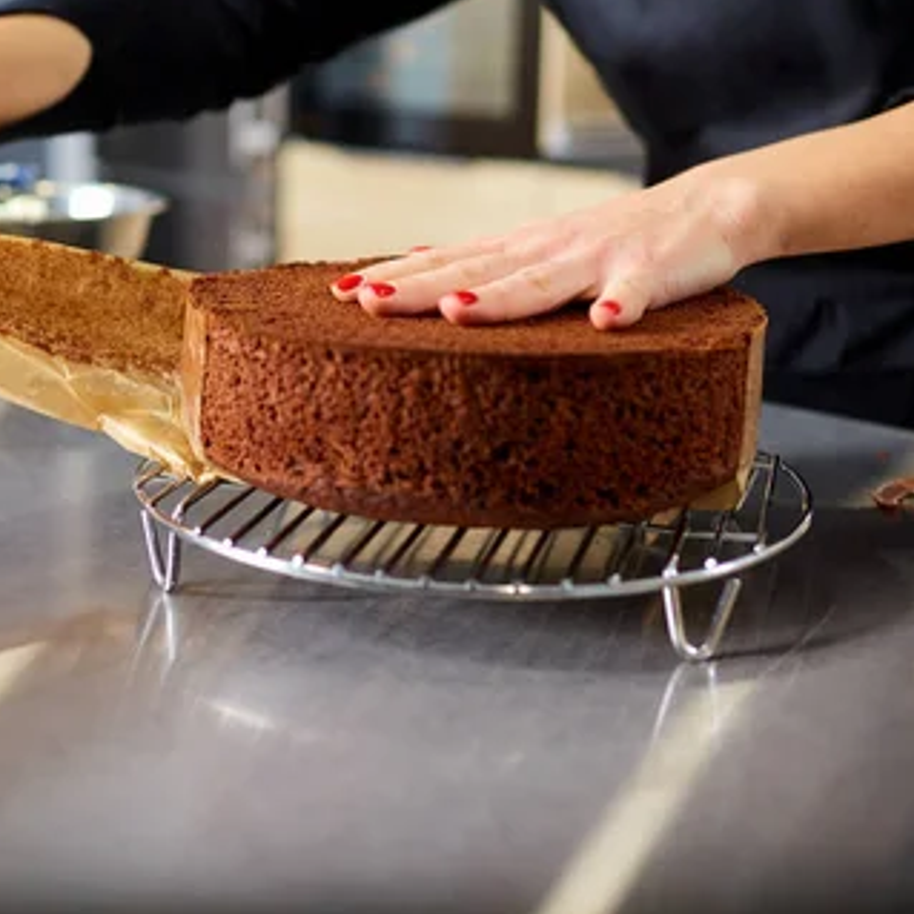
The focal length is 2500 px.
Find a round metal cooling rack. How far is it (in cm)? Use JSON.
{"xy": [485, 551], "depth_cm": 97.9}
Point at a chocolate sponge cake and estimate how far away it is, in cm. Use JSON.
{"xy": [471, 402], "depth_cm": 90.5}
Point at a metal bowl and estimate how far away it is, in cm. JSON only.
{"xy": [30, 210], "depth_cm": 141.9}
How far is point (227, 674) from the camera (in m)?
0.89
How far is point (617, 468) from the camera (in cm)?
92.1
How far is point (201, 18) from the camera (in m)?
1.37
